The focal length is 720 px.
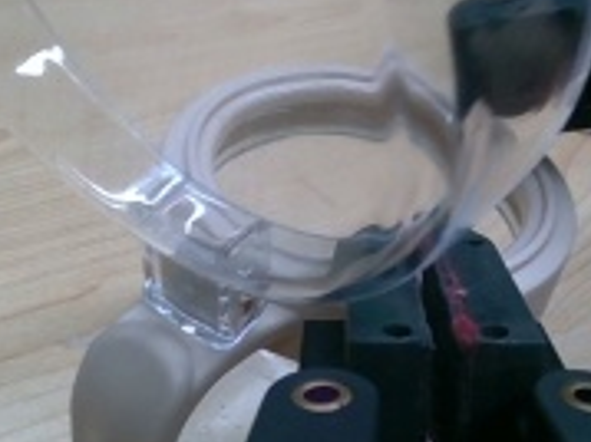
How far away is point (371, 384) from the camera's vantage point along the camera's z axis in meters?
0.073

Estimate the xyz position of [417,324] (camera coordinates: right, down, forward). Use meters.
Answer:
(0.014, 0.012, 0.080)

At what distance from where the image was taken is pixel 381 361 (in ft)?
0.252

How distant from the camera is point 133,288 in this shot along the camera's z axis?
0.756 feet

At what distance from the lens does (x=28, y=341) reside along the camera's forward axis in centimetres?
20.9

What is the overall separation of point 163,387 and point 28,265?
0.520 feet

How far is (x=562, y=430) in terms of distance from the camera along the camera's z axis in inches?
2.46

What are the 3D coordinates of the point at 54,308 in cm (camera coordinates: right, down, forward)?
(-7.2, 2.7, 22.0)

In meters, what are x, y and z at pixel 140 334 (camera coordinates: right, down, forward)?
(-0.019, 0.014, 0.090)

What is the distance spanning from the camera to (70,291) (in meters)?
0.226

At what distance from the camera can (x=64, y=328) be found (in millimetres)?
215

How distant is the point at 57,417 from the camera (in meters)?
0.192

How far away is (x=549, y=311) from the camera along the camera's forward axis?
0.809ft
